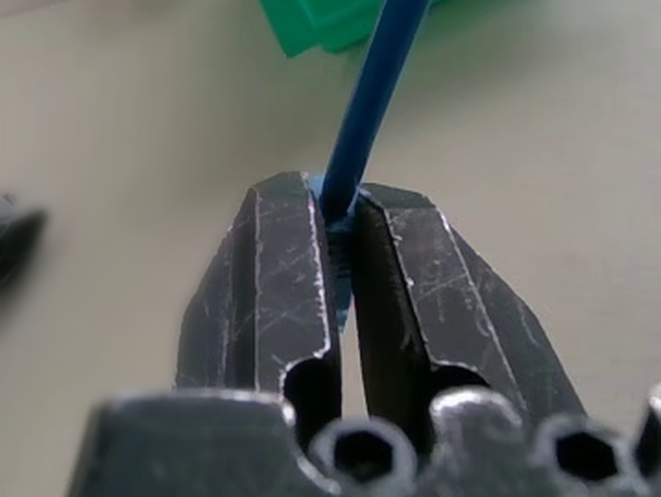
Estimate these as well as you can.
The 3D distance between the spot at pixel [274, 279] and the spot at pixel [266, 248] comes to five millimetres.
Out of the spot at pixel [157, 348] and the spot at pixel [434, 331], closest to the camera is the spot at pixel [434, 331].
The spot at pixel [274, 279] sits seventy-three millimetres from the camera.
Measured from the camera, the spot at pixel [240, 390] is sixty-two millimetres away.
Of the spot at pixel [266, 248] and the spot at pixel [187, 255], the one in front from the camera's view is the spot at pixel [266, 248].
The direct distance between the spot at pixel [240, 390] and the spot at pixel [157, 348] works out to one hundred eighty-six millimetres.
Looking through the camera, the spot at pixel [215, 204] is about two hundred seventy millimetres away.
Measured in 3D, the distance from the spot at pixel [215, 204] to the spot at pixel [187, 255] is twenty-three millimetres.
